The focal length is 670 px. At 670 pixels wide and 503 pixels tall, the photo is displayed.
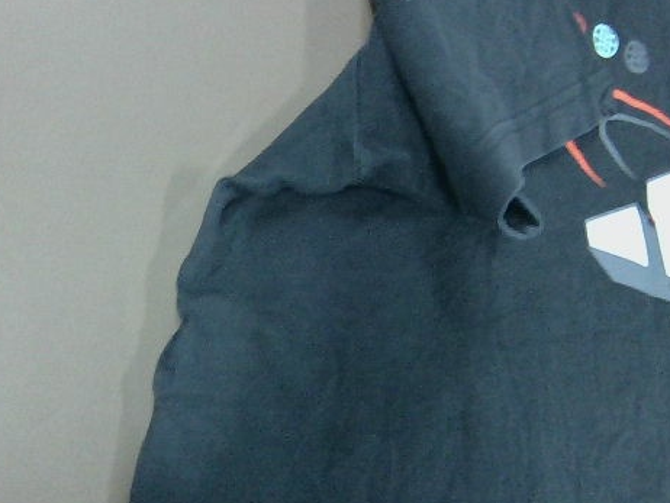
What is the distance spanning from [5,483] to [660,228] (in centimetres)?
33.4

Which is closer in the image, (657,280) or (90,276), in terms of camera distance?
(90,276)

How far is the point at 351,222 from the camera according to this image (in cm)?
28.4

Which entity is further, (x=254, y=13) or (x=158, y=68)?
(x=254, y=13)

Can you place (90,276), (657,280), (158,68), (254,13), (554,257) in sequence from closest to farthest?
(90,276) < (158,68) < (254,13) < (554,257) < (657,280)

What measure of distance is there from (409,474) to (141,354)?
117 mm

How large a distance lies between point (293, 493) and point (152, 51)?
17.9 cm

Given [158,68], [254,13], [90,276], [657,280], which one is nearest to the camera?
[90,276]

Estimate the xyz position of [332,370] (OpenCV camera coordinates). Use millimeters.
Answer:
(-1, 47, 265)

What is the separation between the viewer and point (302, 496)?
0.25 meters

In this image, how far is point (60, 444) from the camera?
0.22 meters

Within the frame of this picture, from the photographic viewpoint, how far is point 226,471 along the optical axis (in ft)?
0.78

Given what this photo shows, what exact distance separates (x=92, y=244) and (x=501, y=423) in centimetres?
18.5

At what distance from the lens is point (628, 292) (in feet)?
1.14

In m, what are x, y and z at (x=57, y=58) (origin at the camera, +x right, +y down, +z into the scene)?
(-0.102, -0.071, 0.252)

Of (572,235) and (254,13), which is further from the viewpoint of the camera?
(572,235)

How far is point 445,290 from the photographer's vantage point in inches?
11.66

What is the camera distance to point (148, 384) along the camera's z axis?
0.773 feet

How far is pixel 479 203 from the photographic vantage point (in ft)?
0.90

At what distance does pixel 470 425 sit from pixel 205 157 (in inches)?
6.19

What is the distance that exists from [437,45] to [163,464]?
8.00 inches

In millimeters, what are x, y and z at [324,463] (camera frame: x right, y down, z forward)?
(-4, 81, 255)

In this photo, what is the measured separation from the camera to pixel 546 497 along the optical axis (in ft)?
0.97
